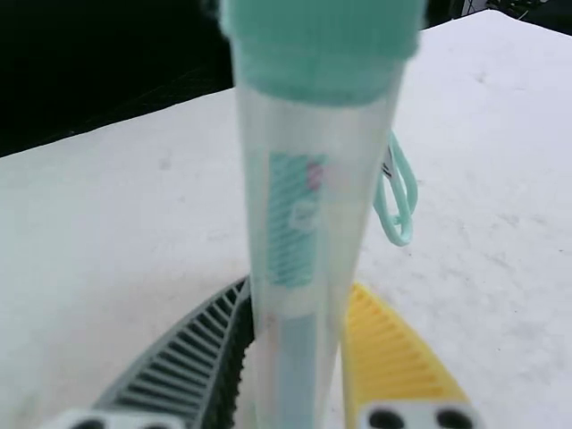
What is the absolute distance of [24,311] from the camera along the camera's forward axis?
0.867ft

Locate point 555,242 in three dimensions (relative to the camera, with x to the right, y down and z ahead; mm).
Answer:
(194, 20, 292)

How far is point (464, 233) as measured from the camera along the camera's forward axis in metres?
0.30

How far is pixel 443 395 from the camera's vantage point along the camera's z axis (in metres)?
0.08

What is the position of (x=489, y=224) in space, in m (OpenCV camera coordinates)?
(0.154, 0.007, 0.308)

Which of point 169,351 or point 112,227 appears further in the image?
point 112,227

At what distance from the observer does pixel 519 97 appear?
45.3 cm

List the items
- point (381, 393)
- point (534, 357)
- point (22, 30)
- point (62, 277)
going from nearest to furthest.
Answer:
point (381, 393), point (534, 357), point (62, 277), point (22, 30)

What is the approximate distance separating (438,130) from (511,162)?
76 mm

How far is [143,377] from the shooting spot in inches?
3.46

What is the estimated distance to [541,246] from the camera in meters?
0.29

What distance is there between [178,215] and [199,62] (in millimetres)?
375

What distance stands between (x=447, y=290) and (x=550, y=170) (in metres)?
0.18

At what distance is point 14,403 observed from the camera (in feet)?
0.72

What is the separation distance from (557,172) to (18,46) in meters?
0.61

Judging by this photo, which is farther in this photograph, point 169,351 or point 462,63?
point 462,63

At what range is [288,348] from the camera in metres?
0.12
